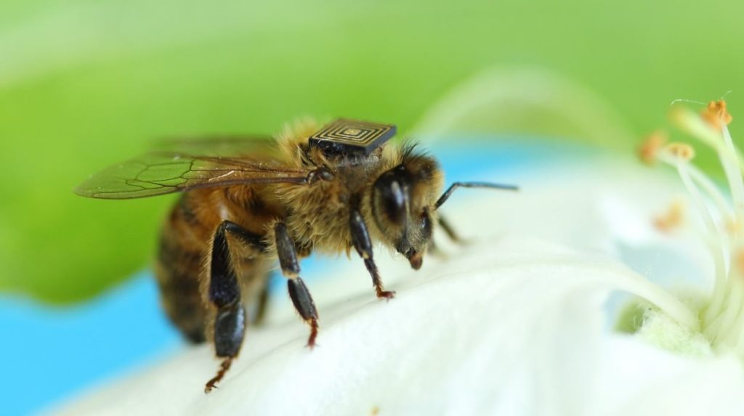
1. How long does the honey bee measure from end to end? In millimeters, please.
Roughly 14 millimeters.
